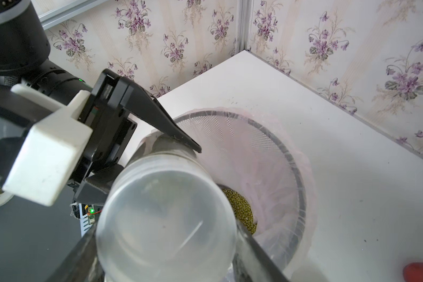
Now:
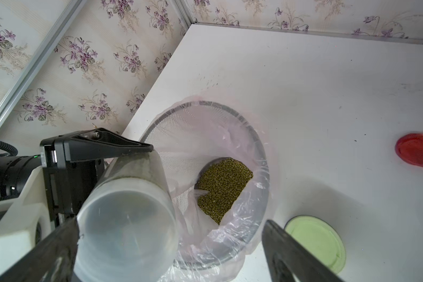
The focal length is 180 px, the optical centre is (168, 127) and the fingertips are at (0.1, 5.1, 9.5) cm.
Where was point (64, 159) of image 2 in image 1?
[119, 101]
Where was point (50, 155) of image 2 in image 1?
[104, 89]
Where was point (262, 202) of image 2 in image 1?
[288, 254]
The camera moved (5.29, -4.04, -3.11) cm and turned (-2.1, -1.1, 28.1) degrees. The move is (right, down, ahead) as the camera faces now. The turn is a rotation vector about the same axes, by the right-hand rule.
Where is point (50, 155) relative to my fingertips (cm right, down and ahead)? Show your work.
Match in image 1: (104, 89)
Lens distortion: small, but non-square pixels can throw off triangulation
Depth ~ 17.3 cm
Right of the camera = (x - centre x) * depth / focal length = (50 - 168) * 17.3 / 180 = -11.3 cm
Down from the camera = (y - centre y) * depth / focal length = (155 - 127) * 17.3 / 180 = 2.7 cm
From the fingertips = (right, down, depth) - fingertips = (-11.3, 2.7, 17.3) - (0.1, 5.1, 9.5) = (-11.4, -2.4, 7.8) cm
Is that point where the fingertips would close? no
